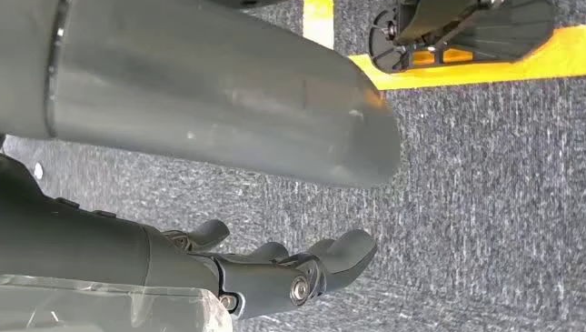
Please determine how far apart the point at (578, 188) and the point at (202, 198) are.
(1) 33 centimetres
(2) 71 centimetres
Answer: (2)
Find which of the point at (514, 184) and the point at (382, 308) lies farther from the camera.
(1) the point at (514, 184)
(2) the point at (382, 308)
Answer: (2)
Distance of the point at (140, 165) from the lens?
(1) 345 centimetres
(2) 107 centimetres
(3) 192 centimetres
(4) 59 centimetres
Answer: (2)
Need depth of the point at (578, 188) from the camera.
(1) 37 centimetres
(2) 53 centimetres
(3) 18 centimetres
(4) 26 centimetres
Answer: (2)
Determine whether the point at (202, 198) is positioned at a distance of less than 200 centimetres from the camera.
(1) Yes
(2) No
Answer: (1)
